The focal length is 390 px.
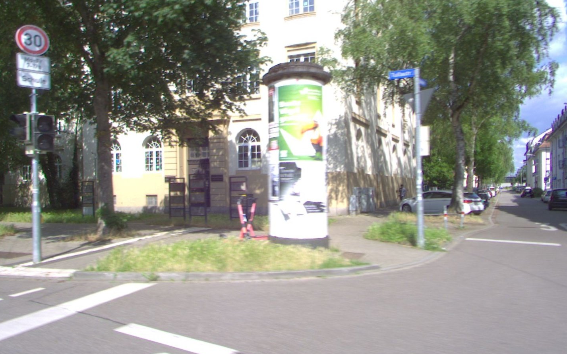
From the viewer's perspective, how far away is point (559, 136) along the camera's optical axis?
63965 mm

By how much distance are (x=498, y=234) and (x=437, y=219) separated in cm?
465

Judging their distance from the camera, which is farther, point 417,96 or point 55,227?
point 55,227

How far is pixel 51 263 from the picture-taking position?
7776 mm

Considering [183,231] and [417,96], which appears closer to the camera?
[417,96]

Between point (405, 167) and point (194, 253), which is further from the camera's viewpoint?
point (405, 167)

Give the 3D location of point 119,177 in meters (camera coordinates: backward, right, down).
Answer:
(-25.61, -11.01, -0.01)

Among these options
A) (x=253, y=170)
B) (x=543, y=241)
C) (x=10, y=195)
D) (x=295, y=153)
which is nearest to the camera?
(x=295, y=153)

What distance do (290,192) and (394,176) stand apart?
25913 mm

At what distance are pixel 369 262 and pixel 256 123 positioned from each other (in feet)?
51.7

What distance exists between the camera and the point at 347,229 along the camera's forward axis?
1533 centimetres

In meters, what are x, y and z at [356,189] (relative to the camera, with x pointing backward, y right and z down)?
(-21.78, 3.99, 0.66)

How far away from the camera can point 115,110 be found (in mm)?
14969

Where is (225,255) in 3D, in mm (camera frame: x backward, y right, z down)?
(-7137, -1069, 1398)

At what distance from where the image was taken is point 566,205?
28767 millimetres

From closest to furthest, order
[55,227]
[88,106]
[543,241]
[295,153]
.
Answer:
[295,153] < [88,106] < [543,241] < [55,227]

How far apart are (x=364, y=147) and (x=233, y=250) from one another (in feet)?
60.8

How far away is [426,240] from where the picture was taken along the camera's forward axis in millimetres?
10569

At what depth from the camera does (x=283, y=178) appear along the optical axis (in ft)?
29.3

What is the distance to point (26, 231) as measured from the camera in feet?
44.1

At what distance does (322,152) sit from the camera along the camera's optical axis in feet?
29.9

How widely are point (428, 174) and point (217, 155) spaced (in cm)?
4557

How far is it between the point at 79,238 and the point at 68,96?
4325mm
